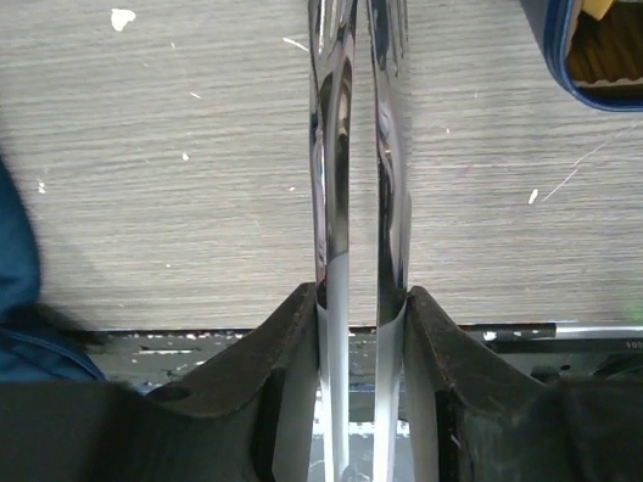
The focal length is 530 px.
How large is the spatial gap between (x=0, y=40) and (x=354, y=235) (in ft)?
0.551

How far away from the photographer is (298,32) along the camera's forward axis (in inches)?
7.68

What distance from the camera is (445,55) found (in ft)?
0.635

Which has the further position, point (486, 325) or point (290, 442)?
point (486, 325)

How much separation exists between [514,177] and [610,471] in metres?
0.214

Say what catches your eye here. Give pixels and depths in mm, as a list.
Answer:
- box (542,5): 133 mm

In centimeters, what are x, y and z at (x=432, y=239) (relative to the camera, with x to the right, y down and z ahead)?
(5.6, -0.1, 26.0)

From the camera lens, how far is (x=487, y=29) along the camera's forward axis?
0.185 m

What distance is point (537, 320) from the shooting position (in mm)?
296

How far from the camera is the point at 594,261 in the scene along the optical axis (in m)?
0.258

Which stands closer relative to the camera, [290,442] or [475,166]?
[290,442]

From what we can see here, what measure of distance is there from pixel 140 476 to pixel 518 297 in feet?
0.891

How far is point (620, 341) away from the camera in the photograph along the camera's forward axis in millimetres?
299

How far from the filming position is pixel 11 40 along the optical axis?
0.213 meters

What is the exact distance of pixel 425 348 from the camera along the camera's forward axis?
0.095 metres

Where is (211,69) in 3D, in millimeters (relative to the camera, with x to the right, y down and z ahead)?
(-43, -68, 211)

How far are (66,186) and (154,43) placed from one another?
0.097 metres

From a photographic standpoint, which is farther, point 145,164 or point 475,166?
point 145,164
